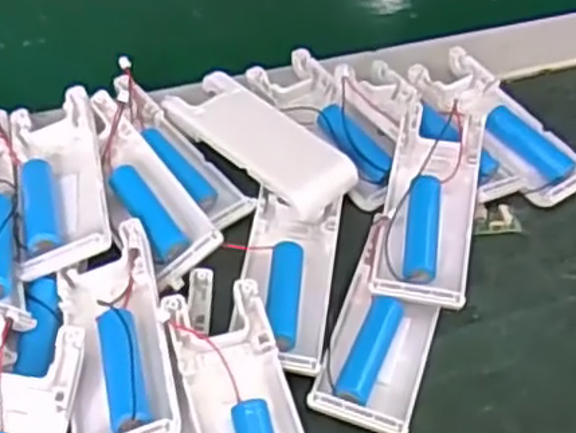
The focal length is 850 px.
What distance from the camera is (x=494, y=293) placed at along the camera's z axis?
0.38 m

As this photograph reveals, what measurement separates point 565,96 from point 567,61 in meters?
0.03

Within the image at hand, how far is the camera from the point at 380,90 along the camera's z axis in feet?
1.47

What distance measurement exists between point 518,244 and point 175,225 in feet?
0.53

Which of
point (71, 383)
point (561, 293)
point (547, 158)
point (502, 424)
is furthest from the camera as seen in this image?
point (547, 158)

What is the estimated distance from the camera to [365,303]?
0.36m

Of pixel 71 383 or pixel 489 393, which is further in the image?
pixel 489 393

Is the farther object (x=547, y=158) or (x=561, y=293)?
(x=547, y=158)

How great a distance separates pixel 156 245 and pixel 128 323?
0.148 ft

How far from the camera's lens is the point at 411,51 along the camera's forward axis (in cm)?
47.3

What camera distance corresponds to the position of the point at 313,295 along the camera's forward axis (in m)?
0.37

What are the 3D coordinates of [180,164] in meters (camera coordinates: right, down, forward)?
(-0.050, -0.024, 0.397)

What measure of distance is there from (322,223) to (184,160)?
0.07 metres

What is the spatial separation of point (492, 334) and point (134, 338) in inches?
5.96

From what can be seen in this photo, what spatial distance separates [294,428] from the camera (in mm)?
317

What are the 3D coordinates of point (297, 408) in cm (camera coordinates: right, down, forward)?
(0.4, 7.2, 32.2)

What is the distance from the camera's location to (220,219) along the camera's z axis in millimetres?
380

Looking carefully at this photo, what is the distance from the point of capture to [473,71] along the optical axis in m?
0.46

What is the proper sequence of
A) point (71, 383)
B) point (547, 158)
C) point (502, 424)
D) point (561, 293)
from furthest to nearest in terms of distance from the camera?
point (547, 158) → point (561, 293) → point (502, 424) → point (71, 383)

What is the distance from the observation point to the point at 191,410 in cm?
31.4

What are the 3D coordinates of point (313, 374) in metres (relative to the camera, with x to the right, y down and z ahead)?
(0.010, 0.062, 0.337)

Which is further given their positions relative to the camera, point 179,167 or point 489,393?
point 179,167

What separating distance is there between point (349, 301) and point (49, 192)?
138mm
